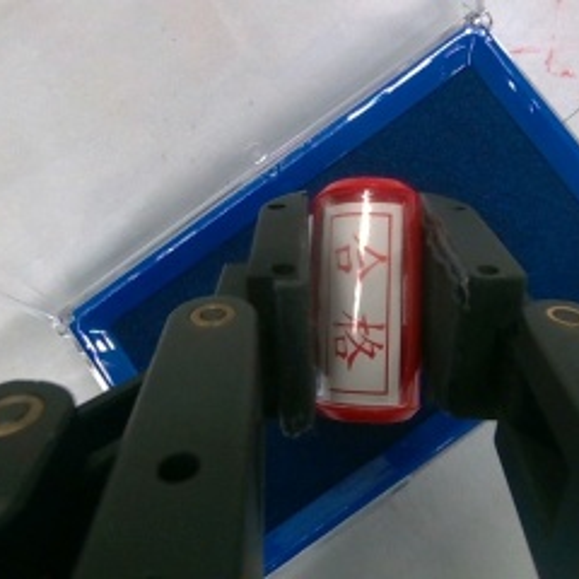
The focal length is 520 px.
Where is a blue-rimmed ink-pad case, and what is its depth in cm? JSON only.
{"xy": [454, 129], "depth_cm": 13.4}
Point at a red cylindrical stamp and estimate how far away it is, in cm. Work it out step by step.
Pixel: (365, 213)
Edge pixels: (366, 179), (366, 420)
Size in the image = 420 - 179 = 241 px
Real size ≈ 4.8 cm
Distance = focal length × real size / size in the image = 520 × 4.8 / 241 = 10.4 cm
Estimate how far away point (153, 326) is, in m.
0.14
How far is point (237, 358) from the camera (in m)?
0.07
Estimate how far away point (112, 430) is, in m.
0.07
